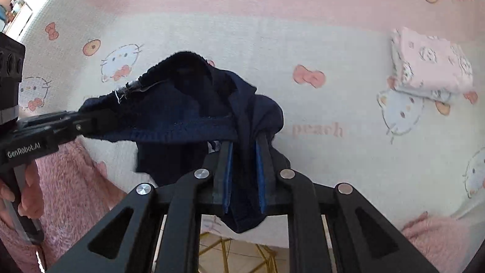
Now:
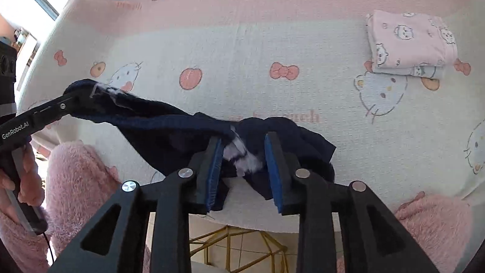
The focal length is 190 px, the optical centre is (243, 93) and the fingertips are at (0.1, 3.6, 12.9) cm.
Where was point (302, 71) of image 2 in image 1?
[327, 79]
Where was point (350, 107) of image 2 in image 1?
[372, 123]
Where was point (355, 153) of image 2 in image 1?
[373, 171]
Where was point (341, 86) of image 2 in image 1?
[365, 100]
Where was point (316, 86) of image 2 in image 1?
[340, 97]
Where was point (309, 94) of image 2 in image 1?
[333, 105]
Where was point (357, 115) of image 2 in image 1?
[378, 132]
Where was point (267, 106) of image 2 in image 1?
[290, 113]
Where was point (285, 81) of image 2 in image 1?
[310, 87]
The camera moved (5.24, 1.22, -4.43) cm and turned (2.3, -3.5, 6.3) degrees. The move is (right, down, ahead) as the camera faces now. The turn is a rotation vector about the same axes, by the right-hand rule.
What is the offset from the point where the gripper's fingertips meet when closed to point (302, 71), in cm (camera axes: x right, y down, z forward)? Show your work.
Same point in image 1: (327, 79)
Lens distortion: too large to triangulate
Depth by eye ~ 34.8 cm
Right of the camera ~ 11.2 cm
Down from the camera ~ -4.1 cm
Offset = (right, down, depth) - fingertips = (11.2, -4.1, 34.8) - (0.1, 3.6, 12.9) = (11.1, -7.7, 21.9) cm
Between the fingers? no
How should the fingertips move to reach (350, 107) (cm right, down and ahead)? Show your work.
Same point in image 1: (372, 123)
Lens distortion: too large to triangulate
Depth by eye ~ 29.2 cm
Right of the camera ~ 18.6 cm
Down from the camera ~ 2.4 cm
Offset = (right, down, depth) - fingertips = (18.6, 2.4, 29.2) - (0.1, 3.6, 12.9) = (18.5, -1.2, 16.3) cm
Between the fingers? no
